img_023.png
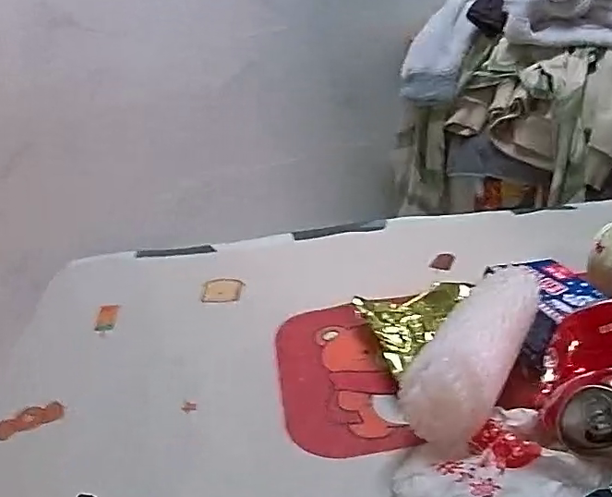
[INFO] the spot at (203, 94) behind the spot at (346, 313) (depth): 662 millimeters
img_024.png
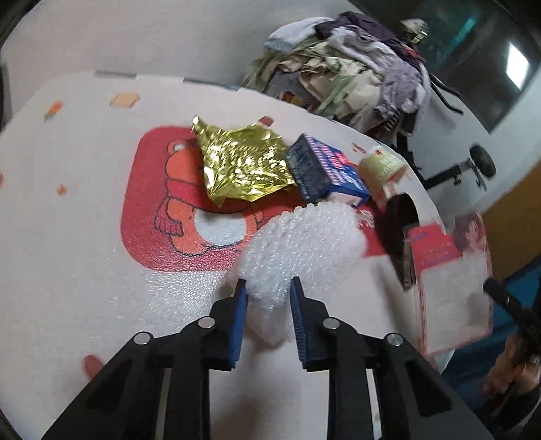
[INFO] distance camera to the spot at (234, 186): 180 millimeters
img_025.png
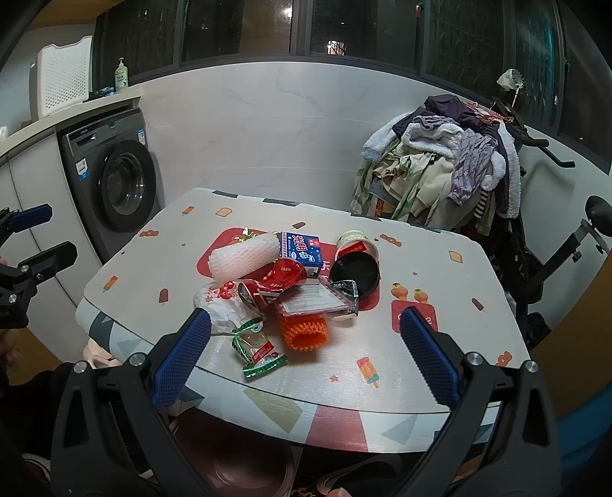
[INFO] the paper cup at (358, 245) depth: 445 millimeters
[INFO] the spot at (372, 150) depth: 1051 millimeters
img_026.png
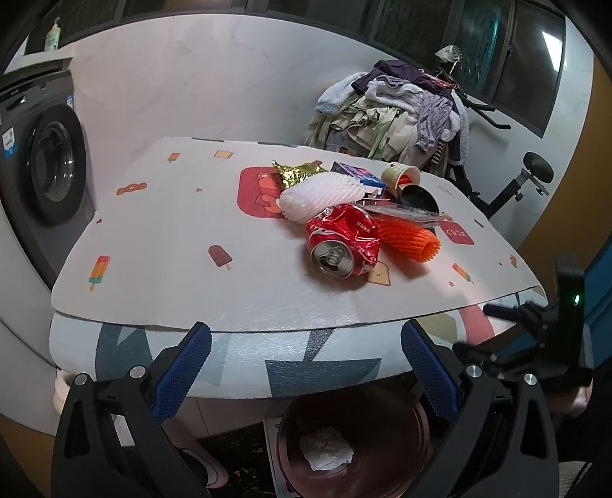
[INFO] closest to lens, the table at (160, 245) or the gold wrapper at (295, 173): the table
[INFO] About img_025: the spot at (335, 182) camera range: 1328 millimeters
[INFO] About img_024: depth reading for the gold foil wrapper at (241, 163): 195 millimeters
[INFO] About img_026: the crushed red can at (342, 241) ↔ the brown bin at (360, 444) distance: 505 millimeters
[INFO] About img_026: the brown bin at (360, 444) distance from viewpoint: 416 millimeters
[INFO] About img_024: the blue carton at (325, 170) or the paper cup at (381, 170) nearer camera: the blue carton
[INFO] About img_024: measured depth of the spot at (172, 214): 165 millimeters
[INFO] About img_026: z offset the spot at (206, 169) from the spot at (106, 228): 161 millimeters
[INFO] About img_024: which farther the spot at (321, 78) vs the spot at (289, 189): the spot at (321, 78)
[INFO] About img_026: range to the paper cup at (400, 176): 432 millimeters
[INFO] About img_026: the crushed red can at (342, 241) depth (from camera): 251 millimeters
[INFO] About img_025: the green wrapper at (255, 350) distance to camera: 313 millimeters
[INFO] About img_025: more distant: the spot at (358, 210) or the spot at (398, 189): the spot at (358, 210)
